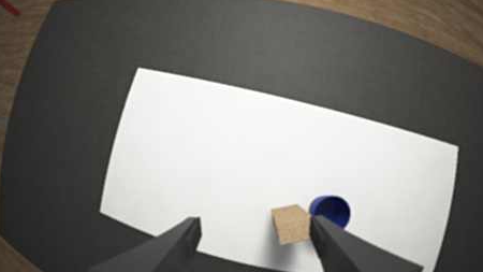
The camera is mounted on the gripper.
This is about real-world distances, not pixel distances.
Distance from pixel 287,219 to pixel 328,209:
11 cm
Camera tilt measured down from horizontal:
81 degrees
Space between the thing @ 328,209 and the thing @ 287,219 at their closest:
1 cm
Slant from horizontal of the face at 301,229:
0 degrees
